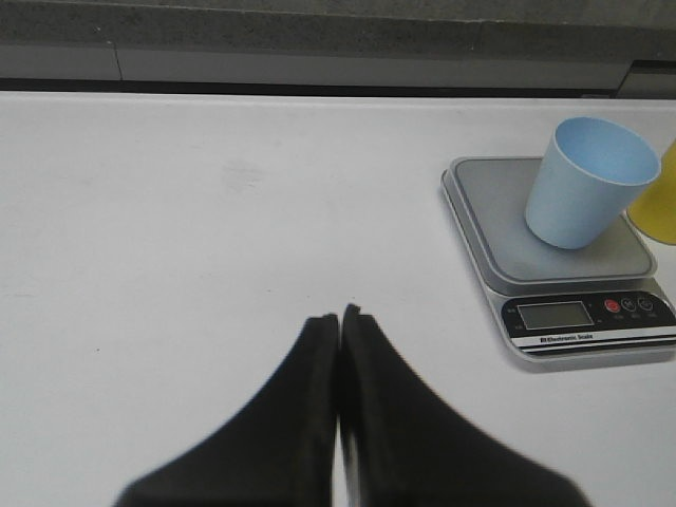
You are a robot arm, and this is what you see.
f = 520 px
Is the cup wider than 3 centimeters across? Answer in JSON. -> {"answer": true}
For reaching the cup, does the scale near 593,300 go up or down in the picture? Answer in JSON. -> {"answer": "up"}
